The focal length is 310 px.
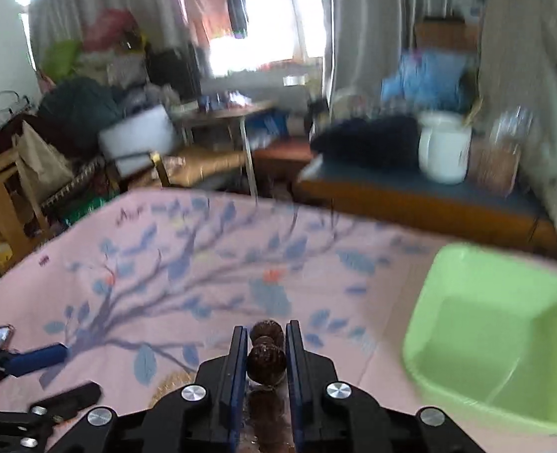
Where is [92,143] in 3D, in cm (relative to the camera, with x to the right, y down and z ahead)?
(-100.9, -48.4, 141.2)

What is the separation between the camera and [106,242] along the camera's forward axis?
47.0 centimetres

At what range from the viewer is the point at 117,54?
1.857 m

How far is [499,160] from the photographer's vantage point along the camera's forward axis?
0.352 m

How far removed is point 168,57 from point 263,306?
88.74 inches

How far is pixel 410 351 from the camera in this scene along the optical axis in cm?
18.6

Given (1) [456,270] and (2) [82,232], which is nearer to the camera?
(1) [456,270]

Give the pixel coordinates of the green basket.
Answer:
(452,317)

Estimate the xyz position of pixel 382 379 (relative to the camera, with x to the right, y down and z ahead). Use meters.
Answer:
(0.088, 0.124, 0.219)

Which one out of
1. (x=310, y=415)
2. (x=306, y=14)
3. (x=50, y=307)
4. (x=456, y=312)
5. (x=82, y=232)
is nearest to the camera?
(x=310, y=415)

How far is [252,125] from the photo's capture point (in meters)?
1.999

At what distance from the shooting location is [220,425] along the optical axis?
0.206ft

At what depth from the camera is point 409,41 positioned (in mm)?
1127

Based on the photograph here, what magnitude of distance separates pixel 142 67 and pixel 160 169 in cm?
140.8

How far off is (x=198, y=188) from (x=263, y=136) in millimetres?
698

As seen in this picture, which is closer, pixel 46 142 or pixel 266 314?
pixel 266 314

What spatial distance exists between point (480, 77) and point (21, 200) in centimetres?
195.0

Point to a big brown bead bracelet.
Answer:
(267,358)

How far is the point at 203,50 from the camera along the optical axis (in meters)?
1.785
